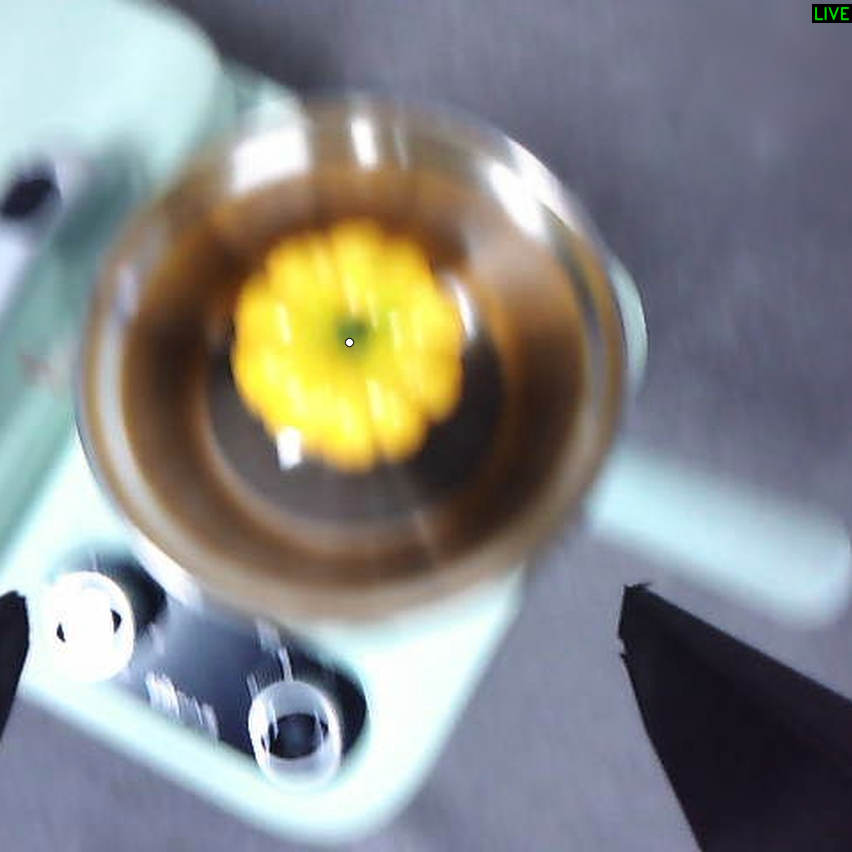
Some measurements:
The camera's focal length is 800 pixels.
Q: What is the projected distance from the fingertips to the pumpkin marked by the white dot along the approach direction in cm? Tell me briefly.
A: It's 14.7 centimeters.
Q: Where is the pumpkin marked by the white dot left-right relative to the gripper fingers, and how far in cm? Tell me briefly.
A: Probably 0.8 centimeters to the right.
